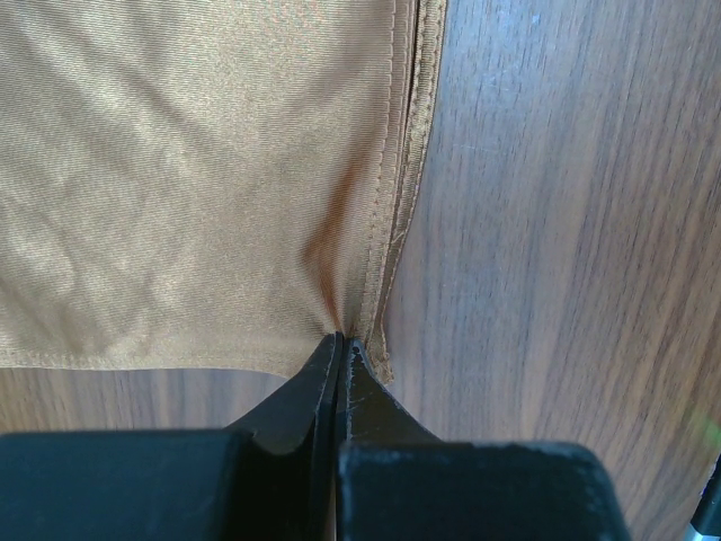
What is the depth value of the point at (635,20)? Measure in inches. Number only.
4.9
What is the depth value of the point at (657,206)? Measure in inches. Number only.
5.7
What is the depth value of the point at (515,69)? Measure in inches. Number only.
5.1
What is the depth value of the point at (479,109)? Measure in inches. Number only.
5.3
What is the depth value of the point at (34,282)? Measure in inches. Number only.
6.1
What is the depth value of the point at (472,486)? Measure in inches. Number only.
1.2
